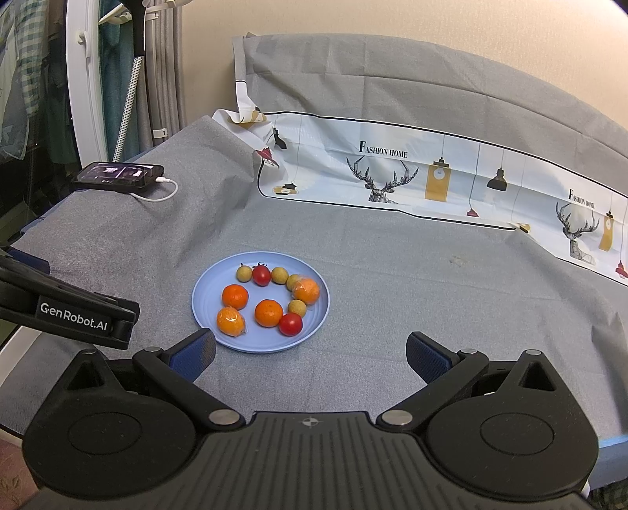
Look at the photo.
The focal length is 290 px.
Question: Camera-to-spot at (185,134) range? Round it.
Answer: 50 cm

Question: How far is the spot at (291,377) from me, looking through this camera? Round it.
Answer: 34 cm

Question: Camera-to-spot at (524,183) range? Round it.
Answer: 61 cm

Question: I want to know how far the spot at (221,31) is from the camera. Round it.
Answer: 77 cm

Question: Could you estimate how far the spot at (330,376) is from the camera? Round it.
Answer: 35 cm

